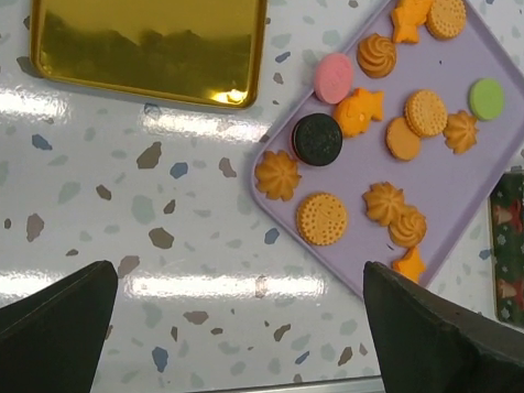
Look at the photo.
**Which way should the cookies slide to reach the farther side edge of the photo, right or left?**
left

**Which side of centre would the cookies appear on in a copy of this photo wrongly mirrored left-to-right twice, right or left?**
right

